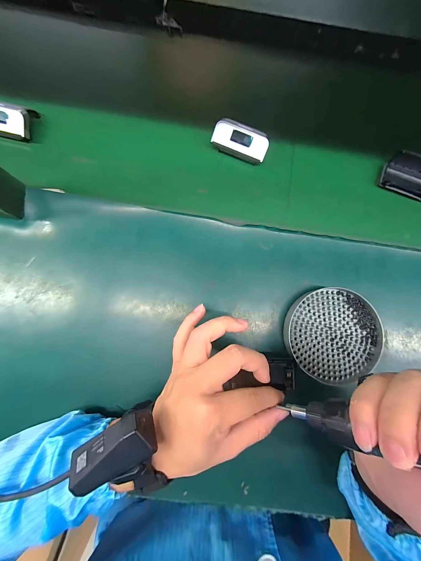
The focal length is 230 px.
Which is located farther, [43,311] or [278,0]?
[278,0]

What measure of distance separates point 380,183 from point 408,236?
83 mm

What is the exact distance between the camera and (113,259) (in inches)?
11.52

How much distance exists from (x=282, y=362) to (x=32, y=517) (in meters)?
0.276

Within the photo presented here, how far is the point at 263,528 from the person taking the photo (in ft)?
0.865

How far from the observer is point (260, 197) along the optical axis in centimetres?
32.0

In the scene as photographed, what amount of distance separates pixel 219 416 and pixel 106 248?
0.230 m

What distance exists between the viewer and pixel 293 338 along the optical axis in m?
0.284

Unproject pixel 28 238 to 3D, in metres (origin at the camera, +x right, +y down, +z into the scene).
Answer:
(-0.230, -0.052, 0.291)

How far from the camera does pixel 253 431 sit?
0.209 meters

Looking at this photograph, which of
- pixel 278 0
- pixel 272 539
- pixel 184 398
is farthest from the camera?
pixel 278 0

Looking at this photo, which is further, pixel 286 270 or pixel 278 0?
pixel 278 0

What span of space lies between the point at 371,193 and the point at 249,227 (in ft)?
0.632

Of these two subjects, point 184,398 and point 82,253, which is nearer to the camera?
point 184,398

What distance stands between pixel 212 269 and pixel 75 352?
202 mm

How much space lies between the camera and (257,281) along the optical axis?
0.988 feet

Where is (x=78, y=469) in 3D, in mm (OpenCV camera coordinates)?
(-103, 147, 180)

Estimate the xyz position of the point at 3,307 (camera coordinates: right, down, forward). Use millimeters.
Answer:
(-253, 33, 282)

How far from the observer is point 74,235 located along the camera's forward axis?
0.960 ft

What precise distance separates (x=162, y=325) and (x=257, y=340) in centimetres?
12.1

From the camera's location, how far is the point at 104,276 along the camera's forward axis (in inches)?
11.50

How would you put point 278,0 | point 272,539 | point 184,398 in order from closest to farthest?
point 184,398 → point 272,539 → point 278,0

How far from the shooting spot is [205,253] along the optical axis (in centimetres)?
30.0
